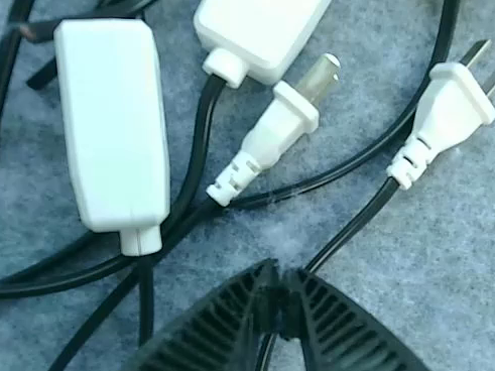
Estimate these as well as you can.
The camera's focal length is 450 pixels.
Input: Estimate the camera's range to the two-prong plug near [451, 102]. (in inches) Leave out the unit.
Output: 5.3
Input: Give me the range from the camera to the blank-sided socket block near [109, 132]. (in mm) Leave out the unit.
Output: 108
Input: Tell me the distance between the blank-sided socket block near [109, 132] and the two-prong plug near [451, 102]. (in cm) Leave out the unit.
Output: 9.4
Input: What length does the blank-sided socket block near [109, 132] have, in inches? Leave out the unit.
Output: 2.2
